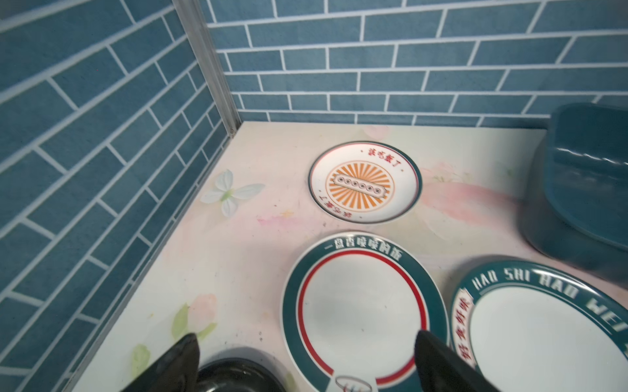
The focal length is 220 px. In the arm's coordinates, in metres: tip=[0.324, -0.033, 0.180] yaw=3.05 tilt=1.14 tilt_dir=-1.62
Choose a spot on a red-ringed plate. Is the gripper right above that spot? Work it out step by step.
Red-ringed plate: pixel (360, 313)
Where the gripper would land: (317, 376)
Gap right in the image ≈ 0.054 m
Gap up in the image ≈ 0.059 m
Image right, in the arm's axes = (cos(yaw), sin(yaw)) = (cos(3.05), sin(3.05)) = (-0.996, 0.091)
Image up, in the arm's axes = (-sin(yaw), cos(yaw)) = (-0.091, -0.996)
Move = gap right · image right + gap up · image up = 0.054 · (-0.996, 0.091) + 0.059 · (-0.091, -0.996) = (-0.059, -0.054) m
Target = tip + move = (0.324, -0.033) + (-0.059, -0.054) = (0.265, -0.087) m
Length of the move = √((-0.059)² + (-0.054)²) = 0.080 m
Lined up (within 0.02 m)? 0.080 ≥ 0.02, so no
